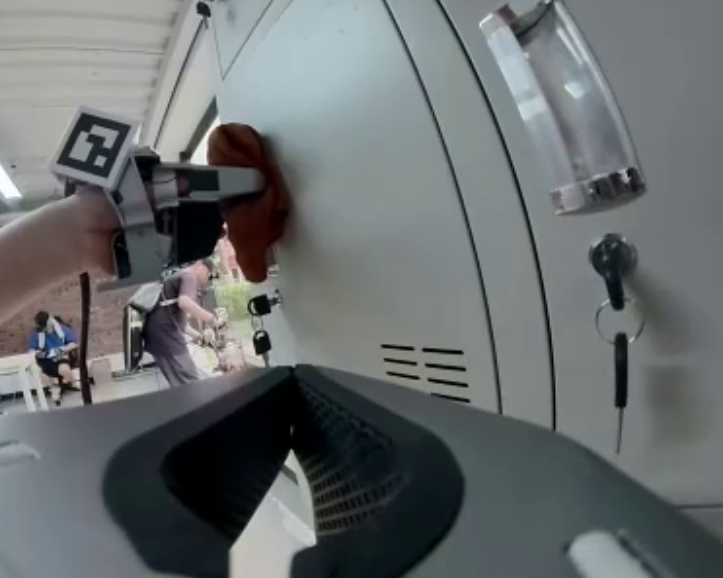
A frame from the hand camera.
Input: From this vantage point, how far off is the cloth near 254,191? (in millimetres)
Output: Depth: 249 millimetres.
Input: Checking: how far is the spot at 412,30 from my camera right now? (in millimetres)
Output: It's 137 millimetres away.
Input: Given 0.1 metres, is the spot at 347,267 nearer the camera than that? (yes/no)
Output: No.
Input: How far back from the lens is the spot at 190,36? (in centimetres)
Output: About 126.2 centimetres.
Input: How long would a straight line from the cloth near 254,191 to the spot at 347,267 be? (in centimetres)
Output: They're about 11.5 centimetres apart.
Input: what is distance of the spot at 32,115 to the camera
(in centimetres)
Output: Looks like 130.1 centimetres.
